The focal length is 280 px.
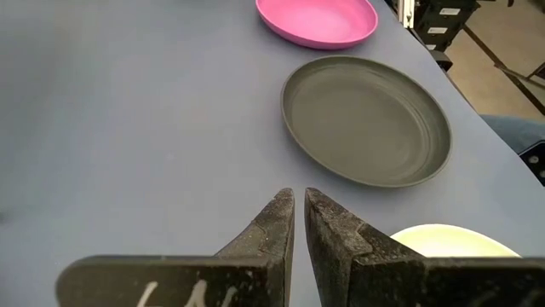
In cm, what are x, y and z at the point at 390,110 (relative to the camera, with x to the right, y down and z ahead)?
(14.2, -5.7, 33.8)

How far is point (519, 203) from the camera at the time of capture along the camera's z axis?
289 mm

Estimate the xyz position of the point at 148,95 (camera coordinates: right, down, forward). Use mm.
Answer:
(-146, -71, 317)

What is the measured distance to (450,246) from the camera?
0.247 m

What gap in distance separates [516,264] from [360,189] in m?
0.250

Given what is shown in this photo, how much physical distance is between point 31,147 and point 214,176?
17.7 centimetres

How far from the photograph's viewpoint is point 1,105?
28.5 cm

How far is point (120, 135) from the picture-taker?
282mm

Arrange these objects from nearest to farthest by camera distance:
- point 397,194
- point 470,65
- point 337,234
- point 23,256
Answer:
point 337,234 < point 23,256 < point 397,194 < point 470,65

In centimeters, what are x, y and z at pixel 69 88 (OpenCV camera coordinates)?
(-23.2, -7.7, 30.8)

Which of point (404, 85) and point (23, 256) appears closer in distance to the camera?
point (23, 256)

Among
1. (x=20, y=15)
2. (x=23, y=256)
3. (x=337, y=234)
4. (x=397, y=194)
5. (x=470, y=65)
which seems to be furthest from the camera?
(x=470, y=65)

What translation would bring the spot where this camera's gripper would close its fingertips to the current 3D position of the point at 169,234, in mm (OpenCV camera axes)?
(-100, 46, 122)

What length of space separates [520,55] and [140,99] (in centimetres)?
255.6

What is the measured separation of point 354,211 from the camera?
26.3 cm

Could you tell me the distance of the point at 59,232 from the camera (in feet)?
0.729

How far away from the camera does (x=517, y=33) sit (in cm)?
209.6

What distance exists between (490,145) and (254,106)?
11.41 inches

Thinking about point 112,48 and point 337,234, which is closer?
point 337,234

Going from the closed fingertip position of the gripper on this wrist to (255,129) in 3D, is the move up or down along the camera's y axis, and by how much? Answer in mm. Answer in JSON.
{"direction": "up", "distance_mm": 49}

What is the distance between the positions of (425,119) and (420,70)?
11.5cm

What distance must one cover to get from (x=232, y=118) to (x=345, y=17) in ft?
0.944

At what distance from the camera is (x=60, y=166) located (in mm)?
254

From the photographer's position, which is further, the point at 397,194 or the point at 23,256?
the point at 397,194

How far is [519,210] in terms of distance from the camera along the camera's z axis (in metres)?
0.284

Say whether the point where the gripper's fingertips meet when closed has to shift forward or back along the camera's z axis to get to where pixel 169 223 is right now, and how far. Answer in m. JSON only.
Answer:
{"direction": "forward", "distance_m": 0.127}

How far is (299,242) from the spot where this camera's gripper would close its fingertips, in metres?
0.143
